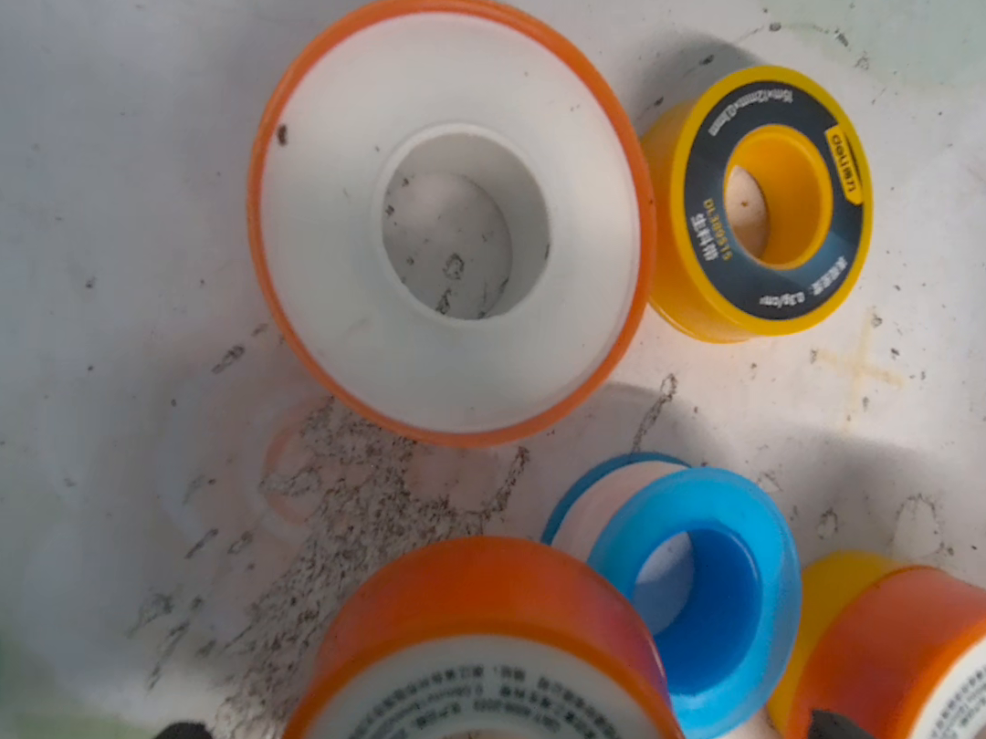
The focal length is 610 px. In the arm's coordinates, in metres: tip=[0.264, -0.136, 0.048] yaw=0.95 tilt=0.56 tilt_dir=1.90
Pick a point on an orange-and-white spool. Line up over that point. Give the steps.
Orange-and-white spool: pixel (483, 639)
Spot straight below the gripper: (502, 725)
Gap right in the image ≈ -0.003 m
Gap up in the image ≈ 0.013 m
Image right, in the arm's axes = (cos(yaw), sin(yaw)) = (cos(0.95), sin(0.95)) = (0.582, 0.813)
Image up, in the arm's axes = (-sin(yaw), cos(yaw)) = (-0.813, 0.582)
Move = gap right * image right + gap up * image up = -0.003 * (0.582, 0.813) + 0.013 * (-0.813, 0.582) = (-0.012, 0.005) m
Goal = tip + move = (0.264, -0.136) + (-0.012, 0.005) = (0.252, -0.131) m
Distance to move = sqrt((-0.012)^2 + 0.005^2) = 0.013 m
Lined up before moving (within 0.02 m)? 0.013 < 0.02, so yes
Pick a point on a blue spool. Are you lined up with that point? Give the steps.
Blue spool: pixel (727, 639)
Spot straight below the gripper: (502, 725)
Gap right in the image ≈ 0.060 m
Gap up in the image ≈ -0.005 m (measured parallel to the ground, though from here the point appears above the landing spot)
Image right, in the arm's axes = (cos(yaw), sin(yaw)) = (cos(0.95), sin(0.95)) = (0.582, 0.813)
Image up, in the arm's axes = (-sin(yaw), cos(yaw)) = (-0.813, 0.582)
Move = gap right * image right + gap up * image up = 0.060 * (0.582, 0.813) + (-0.005) * (-0.813, 0.582) = (0.039, 0.046) m
Goal = tip + move = (0.264, -0.136) + (0.039, 0.046) = (0.303, -0.090) m
Distance to move = sqrt(0.039^2 + 0.046^2) = 0.060 m
Lined up (within 0.02 m)? 0.060 >= 0.02, so no
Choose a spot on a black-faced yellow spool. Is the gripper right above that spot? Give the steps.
Black-faced yellow spool: pixel (763, 125)
Spot straight below the gripper: (502, 725)
Gap right in the image ≈ 0.067 m
Gap up in the image ≈ 0.101 m
Image right, in the arm's axes = (cos(yaw), sin(yaw)) = (cos(0.95), sin(0.95)) = (0.582, 0.813)
Image up, in the arm's axes = (-sin(yaw), cos(yaw)) = (-0.813, 0.582)
Move = gap right * image right + gap up * image up = 0.067 * (0.582, 0.813) + 0.101 * (-0.813, 0.582) = (-0.043, 0.113) m
Goal = tip + move = (0.264, -0.136) + (-0.043, 0.113) = (0.221, -0.023) m
Distance to move = sqrt((-0.043)^2 + 0.113^2) = 0.121 m
Lined up (within 0.02 m)? 0.121 >= 0.02, so no
